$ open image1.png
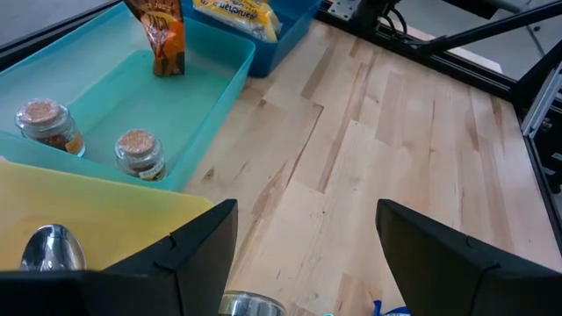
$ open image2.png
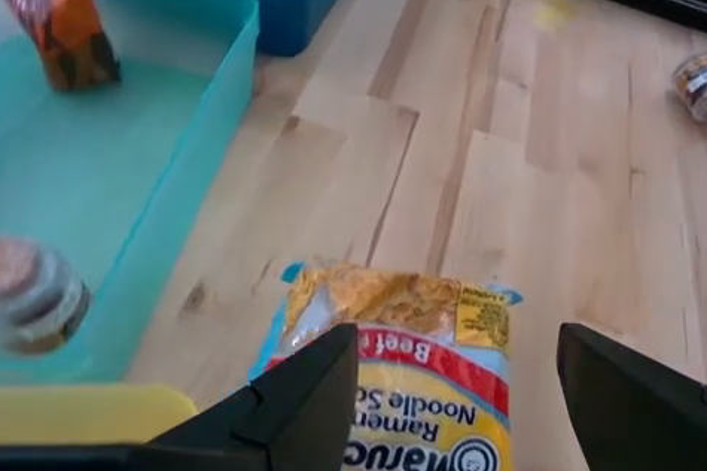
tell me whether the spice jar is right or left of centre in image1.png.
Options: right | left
left
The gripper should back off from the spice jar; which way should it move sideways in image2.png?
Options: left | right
right
